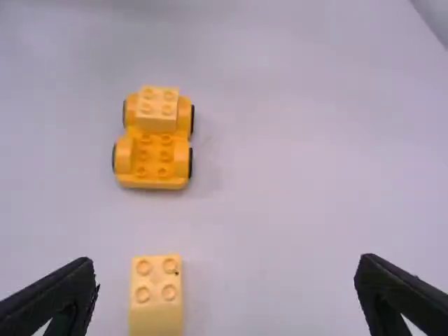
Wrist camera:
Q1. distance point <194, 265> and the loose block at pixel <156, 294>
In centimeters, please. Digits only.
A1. 4

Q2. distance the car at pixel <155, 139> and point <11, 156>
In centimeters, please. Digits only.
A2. 12

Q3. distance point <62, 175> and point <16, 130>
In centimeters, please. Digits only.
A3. 7

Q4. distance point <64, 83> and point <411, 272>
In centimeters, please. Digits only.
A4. 36

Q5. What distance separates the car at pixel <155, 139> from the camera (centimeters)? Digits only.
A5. 23

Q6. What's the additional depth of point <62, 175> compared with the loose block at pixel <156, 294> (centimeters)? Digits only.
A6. 6

